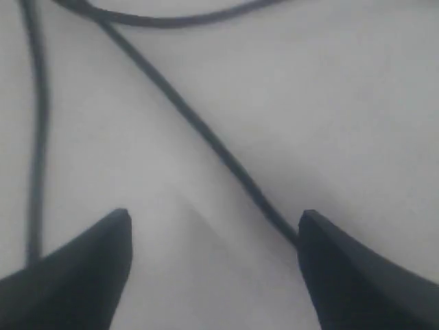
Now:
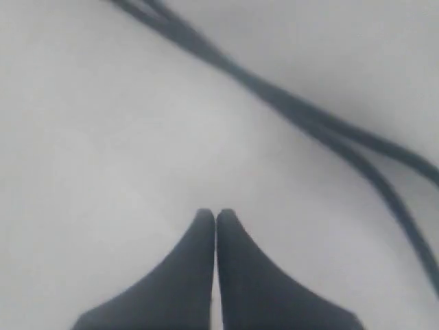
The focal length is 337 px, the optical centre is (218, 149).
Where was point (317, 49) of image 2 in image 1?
[225, 129]
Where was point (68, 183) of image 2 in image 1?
out of view
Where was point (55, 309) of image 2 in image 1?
out of view
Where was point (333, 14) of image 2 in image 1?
[238, 105]
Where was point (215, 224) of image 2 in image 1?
on the gripper
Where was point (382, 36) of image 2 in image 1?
[273, 126]
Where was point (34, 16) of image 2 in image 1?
out of view
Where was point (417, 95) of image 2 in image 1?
[298, 173]
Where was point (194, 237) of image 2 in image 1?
on the gripper
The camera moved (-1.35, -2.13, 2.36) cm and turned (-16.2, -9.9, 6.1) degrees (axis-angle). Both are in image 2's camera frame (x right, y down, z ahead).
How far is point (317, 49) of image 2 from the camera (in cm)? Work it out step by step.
Same point in image 1: (225, 129)
Lens distortion: small
Without the rotation = (225, 129) rotated by (16.2, 9.9, -6.1) degrees = (279, 24)
Parallax in x = 279 − 317 = -38 px
Pixels from centre = 279 − 218 = 61 px
Depth = (focal length × move right − pixels from centre × move ahead) / parallax = (337 × (-1.35) − 61 × 2.36) / (-38) = (-454.95 − 143.96) / (-38) = -598.91 / (-38) = 15.8 cm
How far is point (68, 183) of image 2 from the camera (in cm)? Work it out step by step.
Same point in image 1: out of view, so can't triangulate
Depth ≈ 20.3 cm
